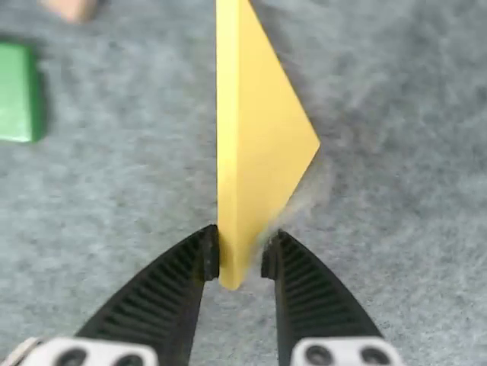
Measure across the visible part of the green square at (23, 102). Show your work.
Actual span ≈ 3.7 cm
Edge pixels: (23, 44), (23, 142)
Span in pixels = 142 − 44 = 98 px
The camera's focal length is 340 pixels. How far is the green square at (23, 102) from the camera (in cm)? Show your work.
Depth = focal length × actual span / span in pixels = 340 × 3.7 / 98 = 12.8 cm
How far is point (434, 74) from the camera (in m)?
0.140
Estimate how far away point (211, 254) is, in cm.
11.6
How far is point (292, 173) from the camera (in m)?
0.137
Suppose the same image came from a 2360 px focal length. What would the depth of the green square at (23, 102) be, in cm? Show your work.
Depth = focal length × actual span / span in pixels = 2360 × 3.7 / 98 = 89.1 cm
